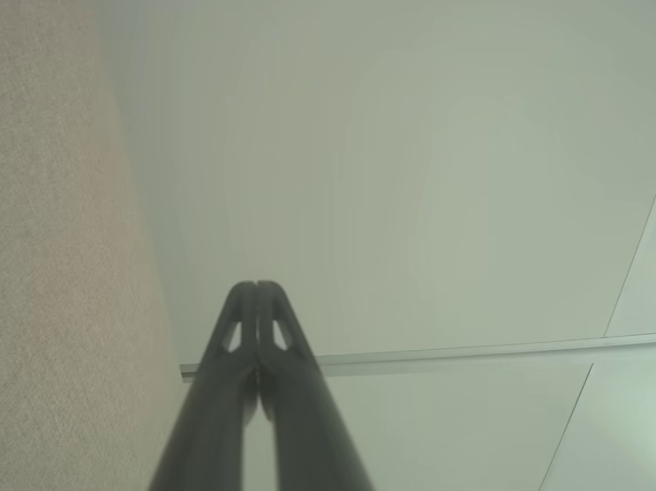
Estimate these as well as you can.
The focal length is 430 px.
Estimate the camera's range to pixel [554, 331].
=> 1.005 m
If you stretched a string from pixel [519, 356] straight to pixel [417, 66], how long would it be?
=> 0.685 m
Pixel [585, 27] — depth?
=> 0.730 m
